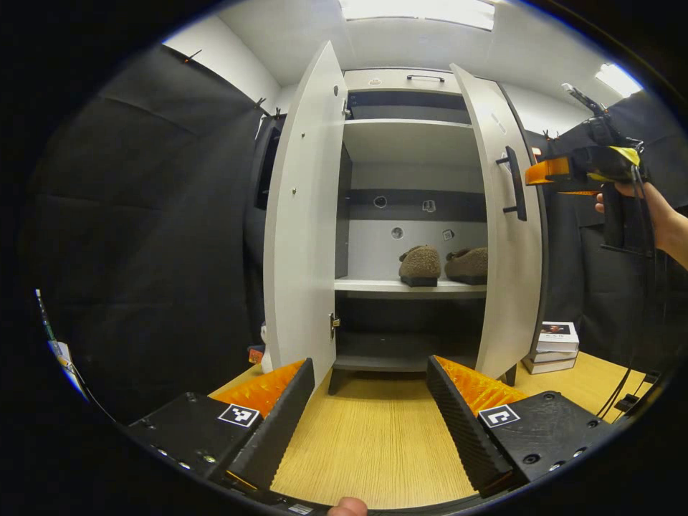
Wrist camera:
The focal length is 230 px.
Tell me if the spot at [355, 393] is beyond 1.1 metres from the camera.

No.

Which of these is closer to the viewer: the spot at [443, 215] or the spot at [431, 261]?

The spot at [431, 261].

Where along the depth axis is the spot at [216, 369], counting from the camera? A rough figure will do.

0.75 metres.

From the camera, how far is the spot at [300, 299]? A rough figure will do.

0.33 metres.

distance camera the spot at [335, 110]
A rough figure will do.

0.42 metres.

